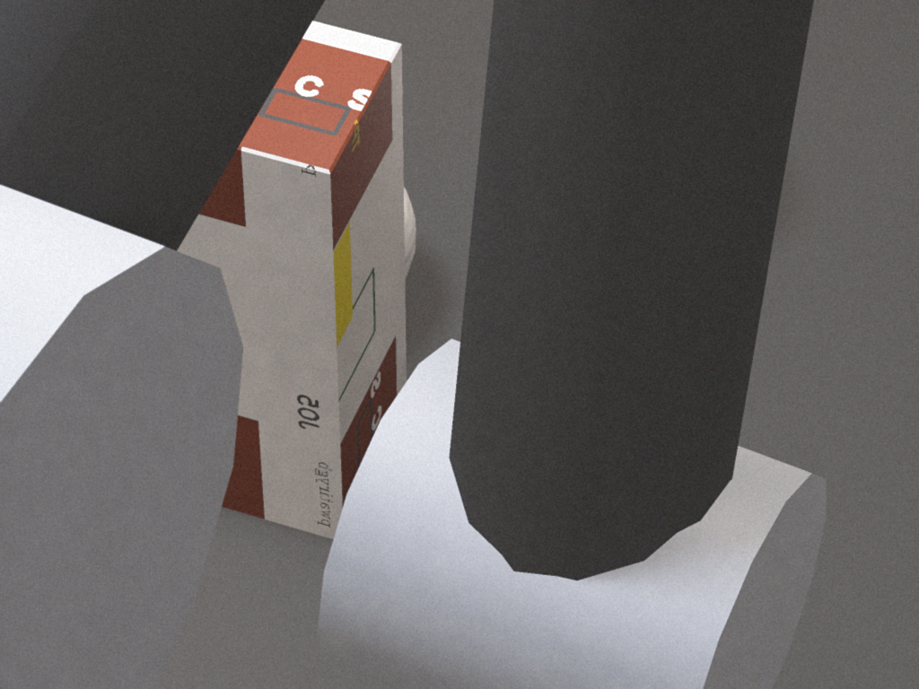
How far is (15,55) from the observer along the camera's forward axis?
478mm

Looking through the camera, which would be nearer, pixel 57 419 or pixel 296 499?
pixel 57 419

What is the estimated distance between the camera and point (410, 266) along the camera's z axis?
1.211 meters

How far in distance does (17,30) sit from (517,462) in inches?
16.11

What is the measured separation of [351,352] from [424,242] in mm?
151

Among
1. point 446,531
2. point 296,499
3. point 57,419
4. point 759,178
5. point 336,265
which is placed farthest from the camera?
point 296,499

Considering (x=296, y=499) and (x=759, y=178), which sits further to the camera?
(x=296, y=499)

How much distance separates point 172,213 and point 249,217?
52.6cm

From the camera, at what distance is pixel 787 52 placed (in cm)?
80.4

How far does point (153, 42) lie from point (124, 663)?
90 mm

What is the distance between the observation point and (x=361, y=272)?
41.75 inches

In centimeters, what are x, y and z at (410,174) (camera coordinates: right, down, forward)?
(-1.8, -6.1, 124.1)

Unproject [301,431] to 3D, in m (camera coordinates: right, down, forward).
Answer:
(-0.050, 0.028, 1.094)

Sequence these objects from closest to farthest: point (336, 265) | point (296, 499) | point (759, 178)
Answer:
point (759, 178) < point (336, 265) < point (296, 499)

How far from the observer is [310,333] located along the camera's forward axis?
1056mm

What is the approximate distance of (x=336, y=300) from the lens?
3.420ft

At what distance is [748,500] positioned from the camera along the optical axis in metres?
0.897

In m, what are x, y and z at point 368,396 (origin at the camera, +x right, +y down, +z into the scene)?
(-0.029, 0.017, 1.109)

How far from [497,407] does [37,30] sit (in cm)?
40.1

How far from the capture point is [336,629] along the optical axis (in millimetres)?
924

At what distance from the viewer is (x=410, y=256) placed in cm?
116.8

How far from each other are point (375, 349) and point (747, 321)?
0.262 metres

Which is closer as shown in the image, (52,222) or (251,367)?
(52,222)
